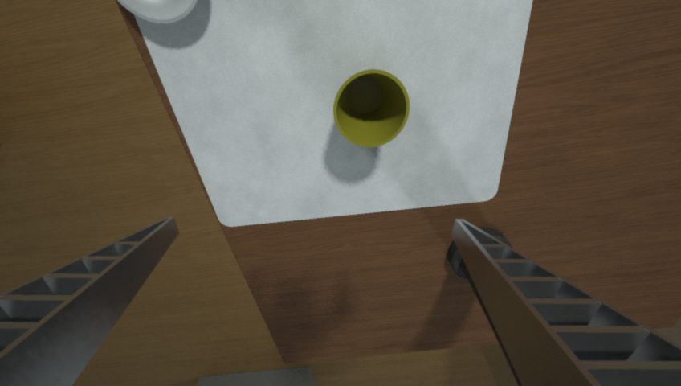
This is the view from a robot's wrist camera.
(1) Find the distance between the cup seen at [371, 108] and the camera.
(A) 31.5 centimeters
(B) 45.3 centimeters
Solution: A
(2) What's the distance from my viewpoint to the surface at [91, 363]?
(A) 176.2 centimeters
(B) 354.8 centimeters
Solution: A
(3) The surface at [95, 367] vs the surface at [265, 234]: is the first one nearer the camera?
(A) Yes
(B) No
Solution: B
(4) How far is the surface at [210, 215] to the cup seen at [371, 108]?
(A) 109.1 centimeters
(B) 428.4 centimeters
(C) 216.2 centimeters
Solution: A
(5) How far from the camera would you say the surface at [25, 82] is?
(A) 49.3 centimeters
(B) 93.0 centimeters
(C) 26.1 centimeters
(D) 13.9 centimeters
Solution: B
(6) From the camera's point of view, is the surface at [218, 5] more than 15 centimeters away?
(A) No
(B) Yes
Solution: B
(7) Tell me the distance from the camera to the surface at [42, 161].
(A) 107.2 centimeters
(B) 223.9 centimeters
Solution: A
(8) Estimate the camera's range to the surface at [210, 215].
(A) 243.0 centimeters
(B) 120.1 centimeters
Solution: B
